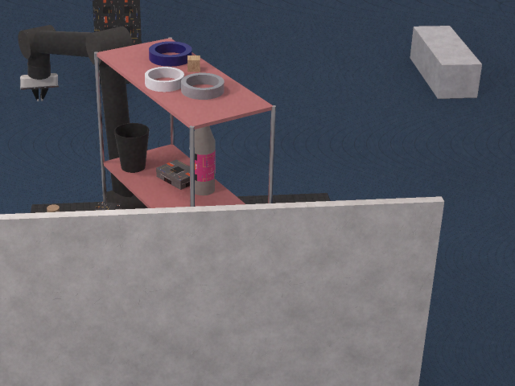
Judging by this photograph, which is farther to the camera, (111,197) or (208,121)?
(111,197)

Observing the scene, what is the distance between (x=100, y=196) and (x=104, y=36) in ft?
5.938

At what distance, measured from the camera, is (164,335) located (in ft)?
6.626

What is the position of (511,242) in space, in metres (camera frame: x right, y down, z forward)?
(1.060, 0.207, 4.053)

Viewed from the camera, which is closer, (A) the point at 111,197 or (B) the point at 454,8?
(A) the point at 111,197

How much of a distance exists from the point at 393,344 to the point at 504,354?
56.96 inches

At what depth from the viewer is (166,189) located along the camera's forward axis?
2454mm

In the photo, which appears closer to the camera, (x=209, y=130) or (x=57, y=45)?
(x=209, y=130)

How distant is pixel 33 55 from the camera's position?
299.0 centimetres

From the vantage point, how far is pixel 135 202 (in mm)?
2773

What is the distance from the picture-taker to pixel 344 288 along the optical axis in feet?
6.611

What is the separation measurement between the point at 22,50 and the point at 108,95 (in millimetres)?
537

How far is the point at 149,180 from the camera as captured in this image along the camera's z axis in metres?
2.491

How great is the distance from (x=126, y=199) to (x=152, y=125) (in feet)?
7.223

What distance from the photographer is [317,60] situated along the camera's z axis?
5.742 metres

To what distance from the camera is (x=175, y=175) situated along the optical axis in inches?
96.88

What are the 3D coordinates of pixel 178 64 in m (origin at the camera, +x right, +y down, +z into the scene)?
(-0.192, -0.312, 2.356)
